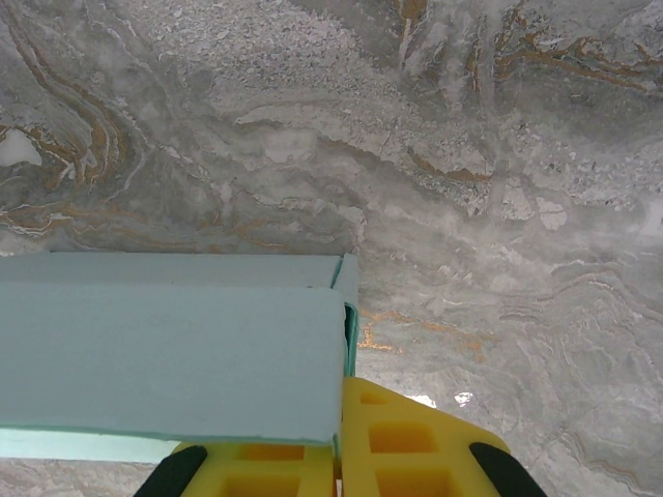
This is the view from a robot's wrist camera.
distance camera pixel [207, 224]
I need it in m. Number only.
0.194

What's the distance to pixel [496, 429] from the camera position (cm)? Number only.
19.7

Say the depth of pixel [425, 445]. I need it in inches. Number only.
2.7

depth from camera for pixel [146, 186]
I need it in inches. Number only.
7.6

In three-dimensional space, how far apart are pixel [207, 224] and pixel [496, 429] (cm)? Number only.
17.3

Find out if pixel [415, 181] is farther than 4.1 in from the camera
yes

